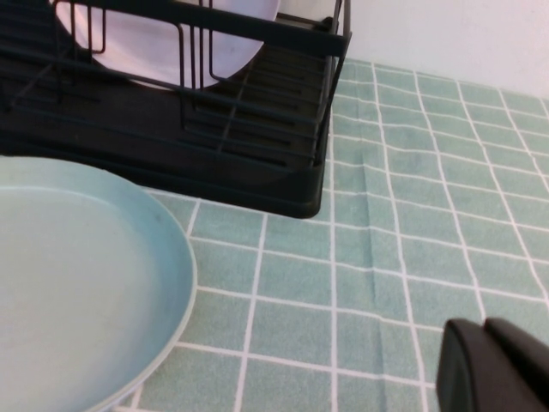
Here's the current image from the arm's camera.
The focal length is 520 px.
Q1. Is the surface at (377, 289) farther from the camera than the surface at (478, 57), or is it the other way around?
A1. Of the two, the surface at (377, 289) and the surface at (478, 57), the farther is the surface at (478, 57).

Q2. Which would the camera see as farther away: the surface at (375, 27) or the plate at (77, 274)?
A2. Of the pair the surface at (375, 27) and the plate at (77, 274), the one farther out is the surface at (375, 27).

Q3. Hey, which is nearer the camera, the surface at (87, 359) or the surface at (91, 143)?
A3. Looking at the surface at (87, 359) and the surface at (91, 143), what sits nearer the lens is the surface at (87, 359).

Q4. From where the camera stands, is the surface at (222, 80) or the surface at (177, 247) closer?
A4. Of the surface at (222, 80) and the surface at (177, 247), nearest the camera position is the surface at (177, 247).

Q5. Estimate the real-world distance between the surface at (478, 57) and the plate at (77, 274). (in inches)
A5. The surface at (478, 57) and the plate at (77, 274) are 20.6 inches apart.

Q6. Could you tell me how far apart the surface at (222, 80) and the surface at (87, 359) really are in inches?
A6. The surface at (87, 359) lies at a distance from the surface at (222, 80) of about 10.6 inches.

